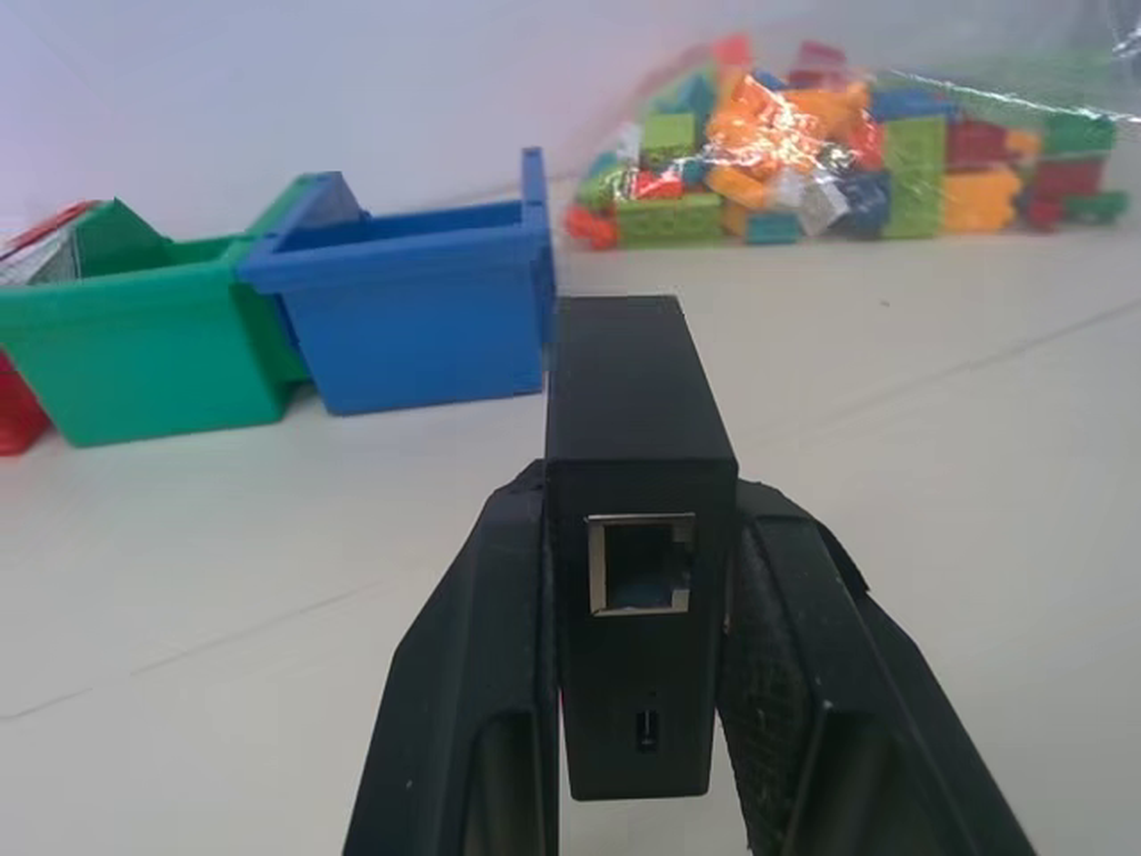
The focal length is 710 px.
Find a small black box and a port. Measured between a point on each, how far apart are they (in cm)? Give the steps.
Small black box: pixel (639, 453), depth ≈ 7.5 cm
Port: pixel (639, 551), depth ≈ 7.7 cm
Gap in the image plane ≈ 1.1 cm
Depth gap = 7.7 − 7.5 = 0.2 cm
Straight-line distance = √(gap in the image plane² + depth gap²) = √(1.1² + 0.2²) = 1.1 cm
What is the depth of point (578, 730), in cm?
8.6
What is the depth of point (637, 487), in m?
0.075
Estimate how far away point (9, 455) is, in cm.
33.7
